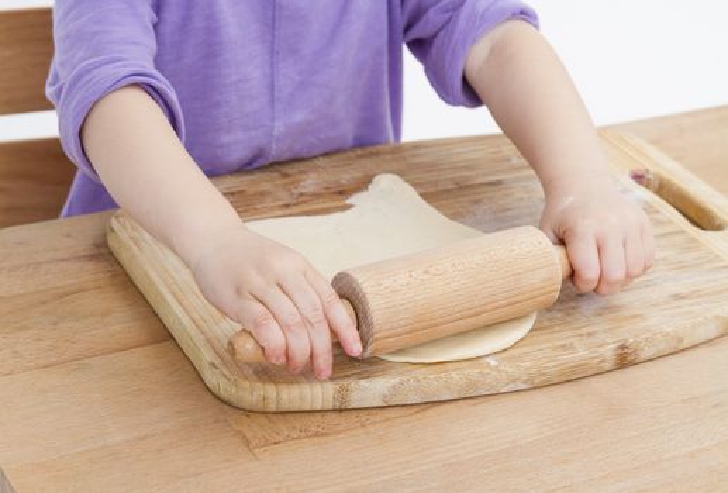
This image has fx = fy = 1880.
The distance from the camera to the wooden rolling pin near (445, 292) is 1.012 m.
In reality, the wooden rolling pin near (445, 292) is 0.046 m wide.
The range from the camera to the dough near (383, 240) is 1.131 m.
